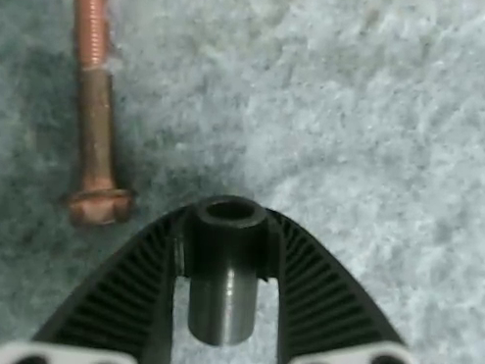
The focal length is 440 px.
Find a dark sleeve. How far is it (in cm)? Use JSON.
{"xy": [221, 278], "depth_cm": 10.7}
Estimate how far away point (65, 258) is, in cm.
13.0
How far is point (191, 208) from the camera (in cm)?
11.4
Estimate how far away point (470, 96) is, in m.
0.14
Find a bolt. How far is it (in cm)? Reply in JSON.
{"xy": [97, 111], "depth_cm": 12.9}
